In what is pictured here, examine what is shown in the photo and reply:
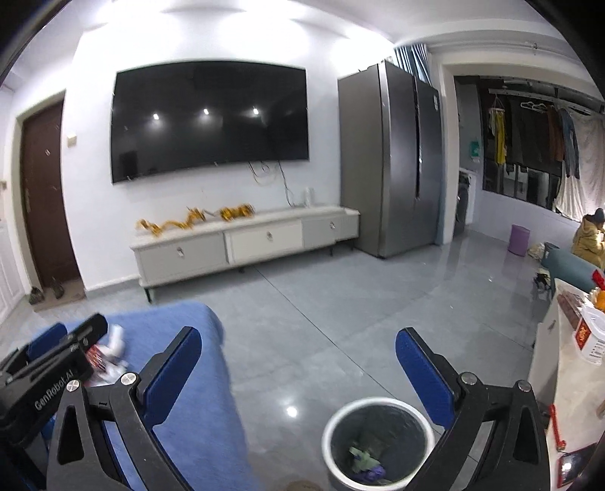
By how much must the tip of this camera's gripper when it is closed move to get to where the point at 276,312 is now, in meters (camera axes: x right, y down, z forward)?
(-0.127, 0.241, 1.138)

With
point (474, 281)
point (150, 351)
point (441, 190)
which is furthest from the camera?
point (441, 190)

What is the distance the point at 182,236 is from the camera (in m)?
1.330

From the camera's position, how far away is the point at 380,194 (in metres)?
1.756

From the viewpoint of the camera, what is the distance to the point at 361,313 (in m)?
1.240

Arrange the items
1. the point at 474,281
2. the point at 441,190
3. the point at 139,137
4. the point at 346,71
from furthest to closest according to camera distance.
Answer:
the point at 441,190 → the point at 346,71 → the point at 474,281 → the point at 139,137

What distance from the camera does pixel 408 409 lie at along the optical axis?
426 mm

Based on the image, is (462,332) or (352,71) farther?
(352,71)

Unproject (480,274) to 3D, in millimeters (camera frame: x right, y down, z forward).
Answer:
(1615, 106, 1601)

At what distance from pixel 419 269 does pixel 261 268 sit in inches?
50.74

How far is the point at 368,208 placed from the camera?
1905 millimetres

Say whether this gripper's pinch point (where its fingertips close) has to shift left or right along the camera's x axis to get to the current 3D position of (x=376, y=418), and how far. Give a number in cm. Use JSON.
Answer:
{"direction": "right", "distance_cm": 19.6}

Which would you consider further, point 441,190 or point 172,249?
point 441,190

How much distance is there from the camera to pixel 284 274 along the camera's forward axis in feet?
5.615

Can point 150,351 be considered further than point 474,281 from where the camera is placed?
No

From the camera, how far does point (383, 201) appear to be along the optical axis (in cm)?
175.2

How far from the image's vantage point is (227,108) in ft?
4.450

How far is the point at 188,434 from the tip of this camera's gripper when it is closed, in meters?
0.251

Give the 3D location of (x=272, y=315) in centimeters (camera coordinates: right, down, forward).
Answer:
(-14.4, 28.6, 124.3)

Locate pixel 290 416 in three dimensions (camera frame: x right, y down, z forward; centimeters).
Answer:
(-3.0, 52.9, 67.5)

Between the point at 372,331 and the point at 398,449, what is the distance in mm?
692

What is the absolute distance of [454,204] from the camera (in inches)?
87.31

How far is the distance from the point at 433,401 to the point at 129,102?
6.182ft

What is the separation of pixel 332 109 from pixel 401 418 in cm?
231.1

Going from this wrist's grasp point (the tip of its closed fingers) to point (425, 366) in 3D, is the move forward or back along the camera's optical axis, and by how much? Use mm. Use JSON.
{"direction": "back", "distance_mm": 52}

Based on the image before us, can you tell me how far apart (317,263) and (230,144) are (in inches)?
45.27
